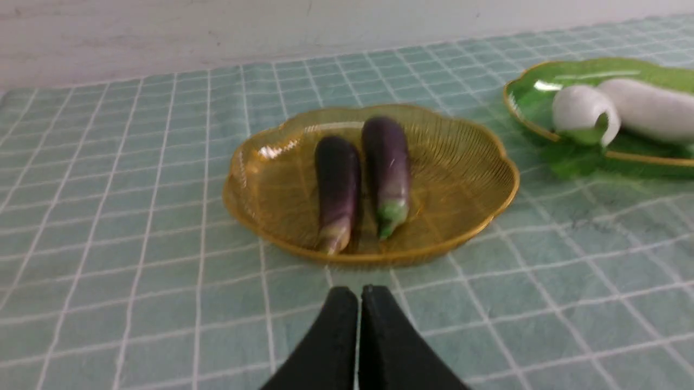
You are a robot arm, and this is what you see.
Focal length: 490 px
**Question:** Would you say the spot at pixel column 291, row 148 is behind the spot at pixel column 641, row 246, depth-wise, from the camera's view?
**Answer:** yes

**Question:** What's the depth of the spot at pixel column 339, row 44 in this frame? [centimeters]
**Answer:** 76.9

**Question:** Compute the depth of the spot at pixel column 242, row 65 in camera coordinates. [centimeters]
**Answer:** 73.6

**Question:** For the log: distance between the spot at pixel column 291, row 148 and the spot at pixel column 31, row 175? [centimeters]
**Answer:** 27.4

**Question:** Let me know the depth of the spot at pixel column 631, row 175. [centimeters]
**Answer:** 43.4

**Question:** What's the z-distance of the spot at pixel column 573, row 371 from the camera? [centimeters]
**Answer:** 29.0

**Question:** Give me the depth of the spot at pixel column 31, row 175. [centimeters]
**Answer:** 50.8

